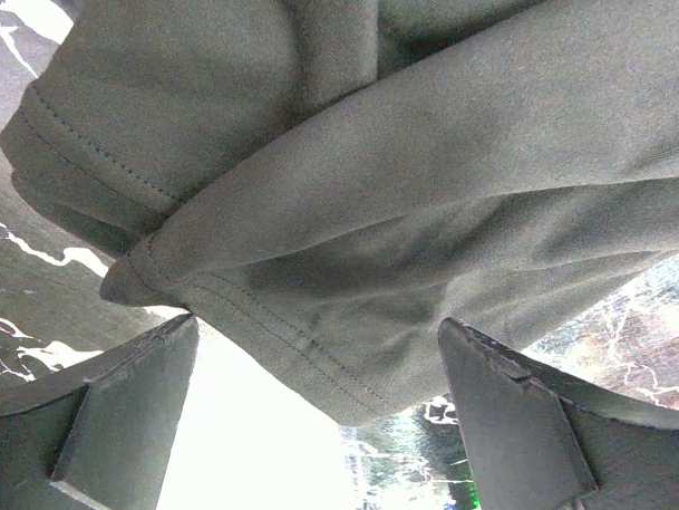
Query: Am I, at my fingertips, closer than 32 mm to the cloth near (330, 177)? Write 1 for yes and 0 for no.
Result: 0
